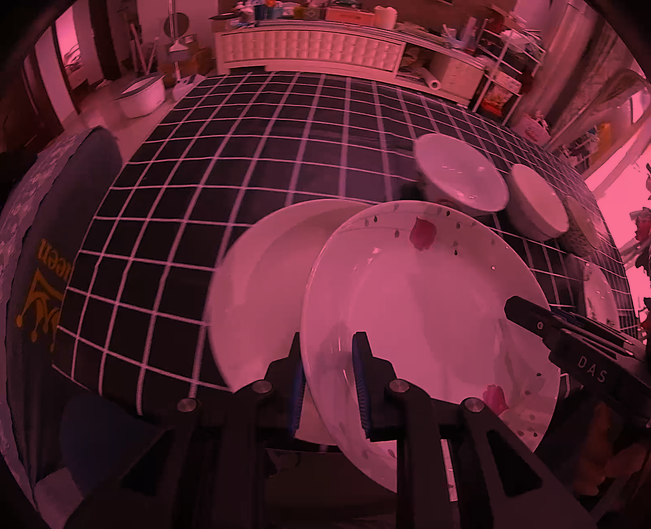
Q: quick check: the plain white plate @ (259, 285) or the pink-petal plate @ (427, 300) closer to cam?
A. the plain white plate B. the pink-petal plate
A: B
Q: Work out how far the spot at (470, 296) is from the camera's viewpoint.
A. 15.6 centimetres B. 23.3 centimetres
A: A
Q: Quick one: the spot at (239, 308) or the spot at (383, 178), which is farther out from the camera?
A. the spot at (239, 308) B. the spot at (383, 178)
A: B
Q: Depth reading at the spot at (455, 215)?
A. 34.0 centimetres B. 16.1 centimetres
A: B
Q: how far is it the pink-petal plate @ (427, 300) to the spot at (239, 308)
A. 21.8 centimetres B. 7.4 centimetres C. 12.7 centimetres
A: C
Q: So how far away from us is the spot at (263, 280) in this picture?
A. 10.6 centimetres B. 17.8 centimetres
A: B
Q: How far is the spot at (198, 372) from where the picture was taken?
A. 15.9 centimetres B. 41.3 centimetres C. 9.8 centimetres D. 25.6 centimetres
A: A
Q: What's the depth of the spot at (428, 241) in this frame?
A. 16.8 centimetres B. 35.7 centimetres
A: A
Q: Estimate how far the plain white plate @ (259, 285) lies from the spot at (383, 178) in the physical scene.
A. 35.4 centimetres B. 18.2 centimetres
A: B
